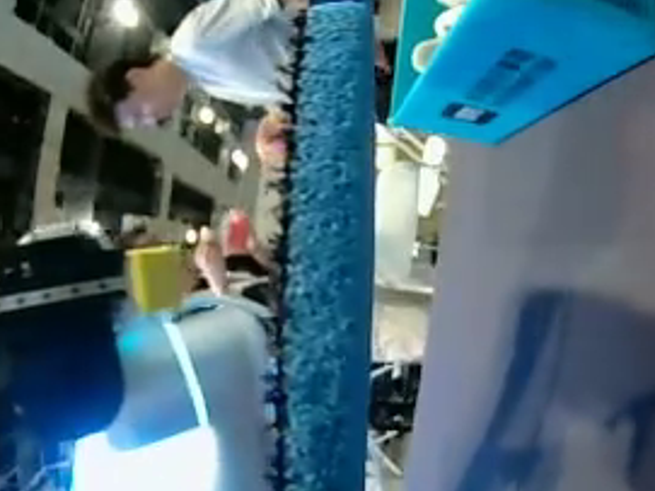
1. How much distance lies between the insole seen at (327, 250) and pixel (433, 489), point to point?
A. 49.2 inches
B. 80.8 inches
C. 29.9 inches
C
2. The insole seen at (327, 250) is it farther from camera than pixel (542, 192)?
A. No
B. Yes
A
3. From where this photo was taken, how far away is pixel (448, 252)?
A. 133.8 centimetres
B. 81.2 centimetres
B
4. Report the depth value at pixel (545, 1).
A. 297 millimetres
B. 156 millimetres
A
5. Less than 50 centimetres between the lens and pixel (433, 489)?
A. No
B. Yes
A
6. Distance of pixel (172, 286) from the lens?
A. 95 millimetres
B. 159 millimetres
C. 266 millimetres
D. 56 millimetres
C
